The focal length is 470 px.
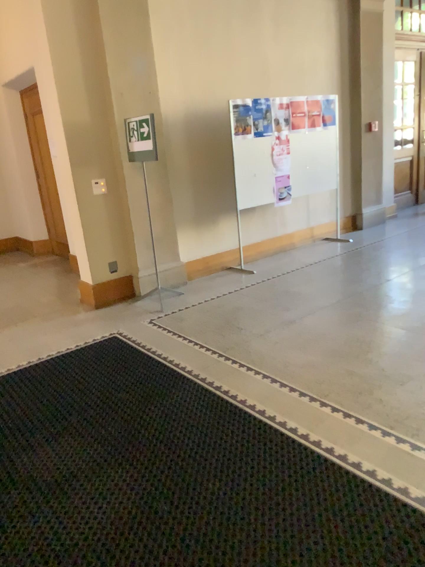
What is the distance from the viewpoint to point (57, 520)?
207cm

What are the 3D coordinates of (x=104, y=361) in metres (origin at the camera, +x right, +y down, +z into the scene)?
(-0.82, 0.64, 3.61)

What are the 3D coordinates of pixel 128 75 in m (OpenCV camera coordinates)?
(-0.81, -1.96, 4.55)

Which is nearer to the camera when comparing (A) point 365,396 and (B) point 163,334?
(A) point 365,396

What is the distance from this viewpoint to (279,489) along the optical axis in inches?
83.6

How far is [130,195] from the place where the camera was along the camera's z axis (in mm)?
4789

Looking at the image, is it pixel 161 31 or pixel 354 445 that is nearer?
pixel 354 445

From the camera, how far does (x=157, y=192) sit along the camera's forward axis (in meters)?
4.98

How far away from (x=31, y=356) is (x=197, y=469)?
2051 millimetres

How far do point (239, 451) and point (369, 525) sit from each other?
2.39 feet

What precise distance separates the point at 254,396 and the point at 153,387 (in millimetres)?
700

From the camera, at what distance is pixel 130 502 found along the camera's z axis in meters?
2.13

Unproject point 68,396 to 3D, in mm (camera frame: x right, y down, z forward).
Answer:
(-945, 788, 3111)

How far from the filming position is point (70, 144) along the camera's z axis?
174 inches

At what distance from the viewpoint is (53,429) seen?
276cm

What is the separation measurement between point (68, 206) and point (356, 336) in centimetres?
296

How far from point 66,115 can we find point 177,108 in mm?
1172

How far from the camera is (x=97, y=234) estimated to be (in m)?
4.75

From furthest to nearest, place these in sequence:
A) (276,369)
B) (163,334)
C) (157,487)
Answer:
(163,334), (276,369), (157,487)

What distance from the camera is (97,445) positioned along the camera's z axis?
2574 mm

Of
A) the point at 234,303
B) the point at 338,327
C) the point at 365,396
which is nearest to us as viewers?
the point at 365,396

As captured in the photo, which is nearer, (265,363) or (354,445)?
(354,445)

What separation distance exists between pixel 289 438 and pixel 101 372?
1.55 meters
